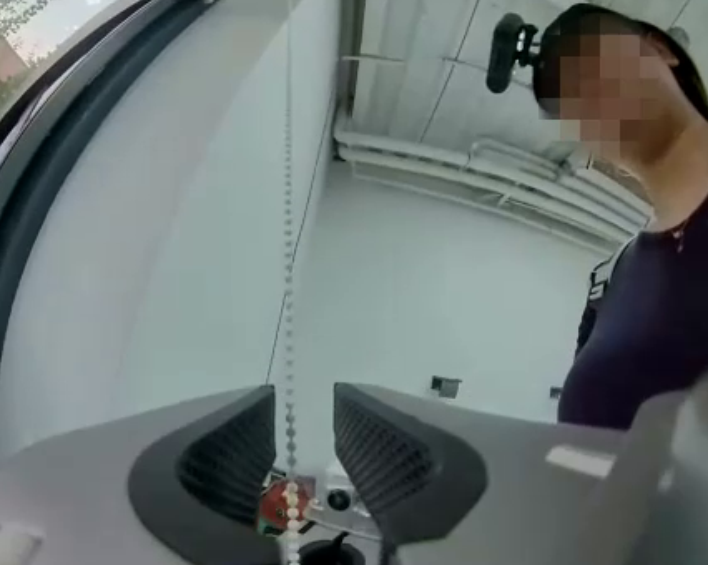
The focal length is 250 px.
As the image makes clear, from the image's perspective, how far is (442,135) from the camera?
1.87m

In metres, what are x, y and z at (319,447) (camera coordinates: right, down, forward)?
(-0.189, 1.103, 1.510)

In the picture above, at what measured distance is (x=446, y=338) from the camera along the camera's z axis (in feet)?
6.16

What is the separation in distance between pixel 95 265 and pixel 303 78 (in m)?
0.69

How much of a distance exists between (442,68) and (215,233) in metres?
1.85

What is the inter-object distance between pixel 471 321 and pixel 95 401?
2.14 meters

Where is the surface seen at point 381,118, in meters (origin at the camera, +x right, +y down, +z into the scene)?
(0.261, -1.304, 1.804)

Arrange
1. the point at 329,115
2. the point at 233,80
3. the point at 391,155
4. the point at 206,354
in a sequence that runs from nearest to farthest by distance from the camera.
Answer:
1. the point at 233,80
2. the point at 206,354
3. the point at 329,115
4. the point at 391,155

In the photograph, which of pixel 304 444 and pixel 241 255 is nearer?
pixel 241 255

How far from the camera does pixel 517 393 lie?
186.6cm

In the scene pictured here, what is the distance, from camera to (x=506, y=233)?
2.20m

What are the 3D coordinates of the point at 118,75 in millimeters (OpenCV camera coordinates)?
(-365, -338, 215)

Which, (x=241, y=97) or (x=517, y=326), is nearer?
(x=241, y=97)

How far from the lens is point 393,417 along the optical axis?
0.08 meters

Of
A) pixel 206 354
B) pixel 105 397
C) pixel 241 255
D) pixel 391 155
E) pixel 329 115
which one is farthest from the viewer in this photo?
pixel 391 155

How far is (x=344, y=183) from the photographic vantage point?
6.628 feet

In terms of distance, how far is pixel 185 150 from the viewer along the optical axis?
219 millimetres

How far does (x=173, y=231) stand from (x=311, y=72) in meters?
0.76

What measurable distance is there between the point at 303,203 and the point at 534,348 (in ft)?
7.29

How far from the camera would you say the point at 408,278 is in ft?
6.33

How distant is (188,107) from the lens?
9.31 inches

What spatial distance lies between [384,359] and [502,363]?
0.99 metres

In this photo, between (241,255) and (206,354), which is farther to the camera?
(241,255)
